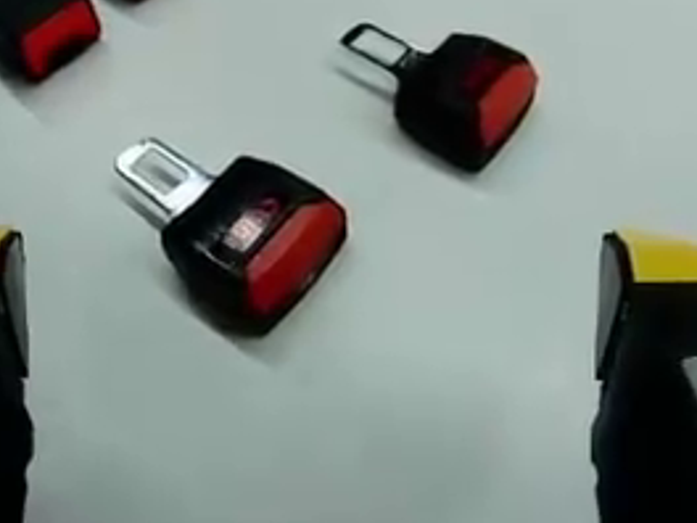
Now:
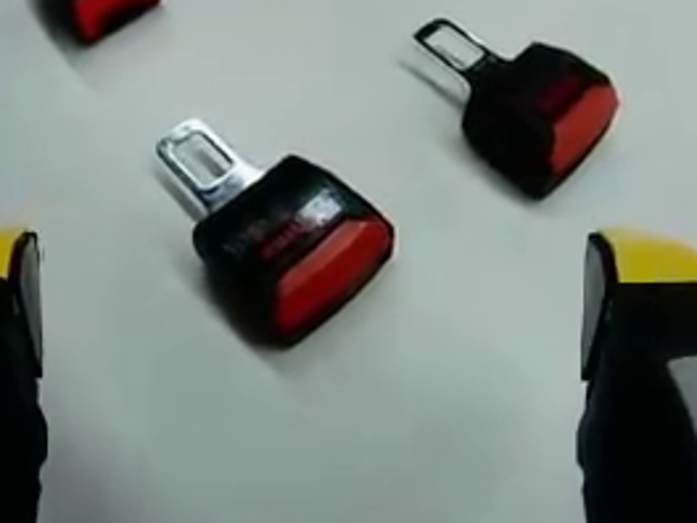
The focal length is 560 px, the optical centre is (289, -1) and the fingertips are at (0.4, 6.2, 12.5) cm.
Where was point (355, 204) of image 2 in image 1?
[308, 192]
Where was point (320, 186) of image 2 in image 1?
[274, 179]
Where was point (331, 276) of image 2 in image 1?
[294, 259]
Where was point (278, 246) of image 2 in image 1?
[242, 237]
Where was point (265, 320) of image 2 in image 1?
[238, 308]
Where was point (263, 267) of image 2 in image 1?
[230, 257]
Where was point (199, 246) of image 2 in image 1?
[167, 250]
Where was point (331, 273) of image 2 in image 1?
[294, 256]
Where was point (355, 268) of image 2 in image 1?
[315, 249]
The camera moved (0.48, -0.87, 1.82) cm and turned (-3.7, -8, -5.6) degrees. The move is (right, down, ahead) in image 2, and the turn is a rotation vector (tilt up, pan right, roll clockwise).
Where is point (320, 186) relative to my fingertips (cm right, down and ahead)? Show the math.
In image 1: (274, 179)
Lens distortion: small
Without the rotation = (274, 179) rotated by (3.7, 8, 5.6) degrees = (336, 142)
Shift in y = 142 − 186 = -44 px
Pixels from centre = 142 − (-1) = 143 px
Depth = (focal length × move down − pixels from centre × move ahead) ÷ shift = (560 × (-0.87) − 143 × 1.82) ÷ (-44) = (-487.2 − 260.26) ÷ (-44) = -747.46 ÷ (-44) = 17.0 cm
Right of the camera ≈ 1.0 cm
Down from the camera ≈ 5.9 cm
Offset = (right, down, depth) − fingertips = (1.0, 5.9, 17.0) − (0.4, 6.2, 12.5) = (0.6, -0.3, 4.5) cm
Between the fingers? no
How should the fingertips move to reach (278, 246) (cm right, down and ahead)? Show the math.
In image 1: (242, 237)
Lens distortion: significant, but it mostly cancels in the depth
Without the rotation = (242, 237) rotated by (3.7, 8, 5.6) degrees = (300, 193)
Shift in y = 193 − 246 = -53 px
Pixels from centre = 193 − (-1) = 194 px
Depth = (focal length × move down − pixels from centre × move ahead) ÷ shift = (560 × (-0.87) − 194 × 1.82) ÷ (-53) = (-487.2 − 353.08) ÷ (-53) = -840.28 ÷ (-53) = 15.9 cm
Right of the camera ≈ -0.3 cm
Down from the camera ≈ 7.5 cm
Offset = (right, down, depth) − fingertips = (-0.3, 7.5, 15.9) − (0.4, 6.2, 12.5) = (-0.7, 1.3, 3.4) cm
Between the fingers? no
